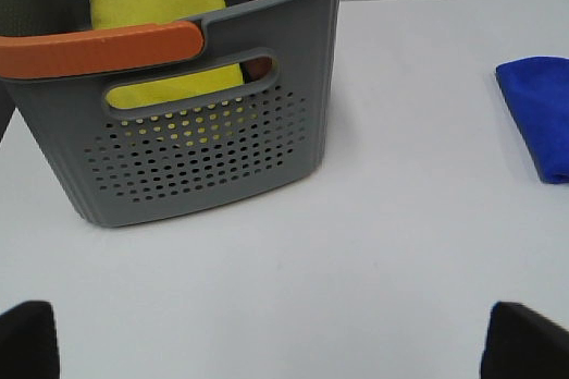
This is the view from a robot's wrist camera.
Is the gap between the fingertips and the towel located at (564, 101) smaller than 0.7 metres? yes
